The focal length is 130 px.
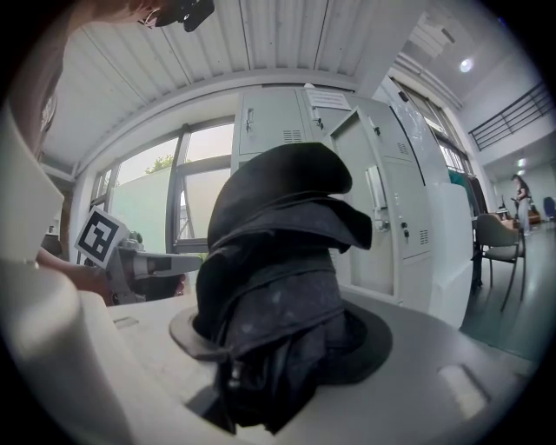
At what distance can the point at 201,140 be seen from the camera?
1.330m

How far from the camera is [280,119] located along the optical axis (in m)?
0.478

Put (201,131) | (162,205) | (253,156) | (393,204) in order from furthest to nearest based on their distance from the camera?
1. (201,131)
2. (162,205)
3. (253,156)
4. (393,204)

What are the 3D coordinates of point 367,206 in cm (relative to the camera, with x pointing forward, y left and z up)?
(25.0, -18.9, 3.2)

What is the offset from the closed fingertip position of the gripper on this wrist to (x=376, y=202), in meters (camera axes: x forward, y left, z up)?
(0.122, -0.205, 0.092)

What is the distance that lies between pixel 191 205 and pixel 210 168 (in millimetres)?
462

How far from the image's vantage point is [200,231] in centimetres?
129.3

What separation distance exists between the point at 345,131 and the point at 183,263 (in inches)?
17.97

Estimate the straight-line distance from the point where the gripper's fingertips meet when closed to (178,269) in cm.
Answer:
16.2

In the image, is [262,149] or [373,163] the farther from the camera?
[262,149]

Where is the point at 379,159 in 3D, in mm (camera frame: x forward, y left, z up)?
(210, -200, 123)

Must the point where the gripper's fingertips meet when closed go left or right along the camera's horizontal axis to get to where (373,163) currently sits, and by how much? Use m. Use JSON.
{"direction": "right", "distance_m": 0.206}

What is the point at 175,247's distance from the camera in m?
1.093

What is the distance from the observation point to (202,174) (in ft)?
4.174

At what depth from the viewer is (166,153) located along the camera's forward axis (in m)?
1.240

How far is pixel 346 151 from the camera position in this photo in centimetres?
29.1

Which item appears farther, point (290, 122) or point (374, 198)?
point (290, 122)

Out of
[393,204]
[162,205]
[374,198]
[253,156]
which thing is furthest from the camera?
[162,205]

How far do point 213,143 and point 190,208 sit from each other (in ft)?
2.602

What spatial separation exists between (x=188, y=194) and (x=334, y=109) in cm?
151.8

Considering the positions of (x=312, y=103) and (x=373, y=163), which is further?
(x=312, y=103)

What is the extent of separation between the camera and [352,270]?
27.5 cm

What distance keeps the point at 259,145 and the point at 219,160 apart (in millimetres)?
968

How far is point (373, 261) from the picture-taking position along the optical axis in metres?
0.232

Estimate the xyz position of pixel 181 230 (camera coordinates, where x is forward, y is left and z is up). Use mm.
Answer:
(1213, 1044, -102)

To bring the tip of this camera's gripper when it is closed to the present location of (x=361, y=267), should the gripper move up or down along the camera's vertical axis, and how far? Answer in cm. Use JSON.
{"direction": "down", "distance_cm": 5.0}

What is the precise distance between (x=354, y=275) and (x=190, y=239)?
136.1 cm
